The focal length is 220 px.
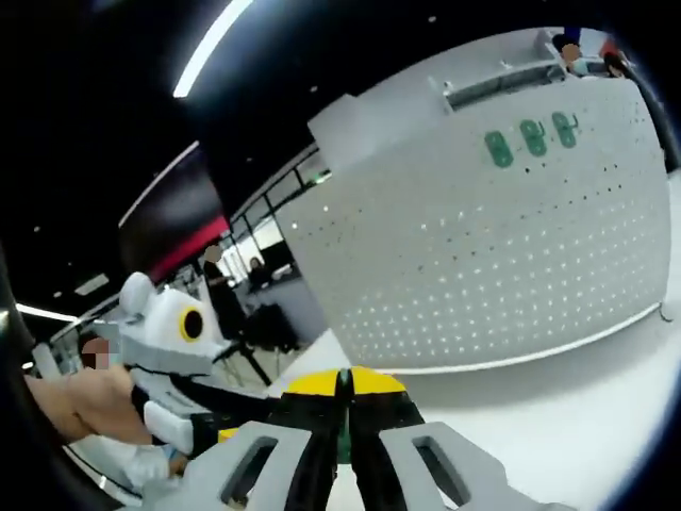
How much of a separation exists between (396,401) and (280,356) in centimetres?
278.8

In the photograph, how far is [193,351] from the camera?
0.13 meters

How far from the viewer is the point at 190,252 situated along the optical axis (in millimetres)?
603

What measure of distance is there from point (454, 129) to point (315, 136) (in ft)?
9.92

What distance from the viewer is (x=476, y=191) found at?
225 millimetres

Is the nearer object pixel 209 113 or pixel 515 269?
pixel 515 269

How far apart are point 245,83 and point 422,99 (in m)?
1.98

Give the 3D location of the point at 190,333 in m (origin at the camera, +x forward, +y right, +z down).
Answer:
(0.133, -0.114, 0.052)

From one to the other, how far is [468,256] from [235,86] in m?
2.50

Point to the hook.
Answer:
(343, 447)

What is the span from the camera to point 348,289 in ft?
1.25

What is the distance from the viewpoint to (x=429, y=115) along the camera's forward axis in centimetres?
208.6

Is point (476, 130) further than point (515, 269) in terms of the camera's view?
No

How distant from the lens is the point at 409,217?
0.924 ft

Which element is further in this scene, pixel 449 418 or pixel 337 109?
pixel 337 109

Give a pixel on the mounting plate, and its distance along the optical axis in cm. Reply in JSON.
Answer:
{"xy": [480, 257], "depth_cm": 25.1}

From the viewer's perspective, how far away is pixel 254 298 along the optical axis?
292.3 centimetres

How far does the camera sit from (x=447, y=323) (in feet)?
1.01

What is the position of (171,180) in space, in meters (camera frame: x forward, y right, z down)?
(0.557, -0.581, -0.279)
